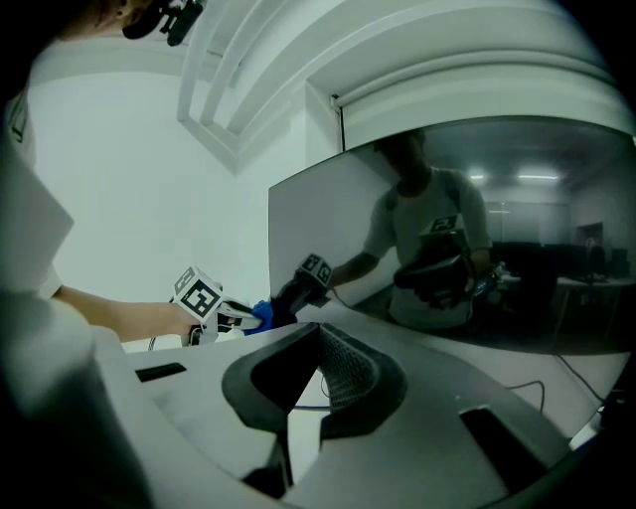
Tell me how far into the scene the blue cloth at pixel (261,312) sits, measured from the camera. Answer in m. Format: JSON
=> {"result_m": 0.327}
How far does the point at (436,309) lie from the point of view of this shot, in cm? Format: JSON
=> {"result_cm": 12.1}
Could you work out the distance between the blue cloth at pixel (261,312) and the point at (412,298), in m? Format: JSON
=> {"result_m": 0.314}
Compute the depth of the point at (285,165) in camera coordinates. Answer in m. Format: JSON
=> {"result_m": 0.590}
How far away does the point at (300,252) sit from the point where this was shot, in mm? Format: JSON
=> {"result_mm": 259}
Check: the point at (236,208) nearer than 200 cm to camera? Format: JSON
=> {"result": true}
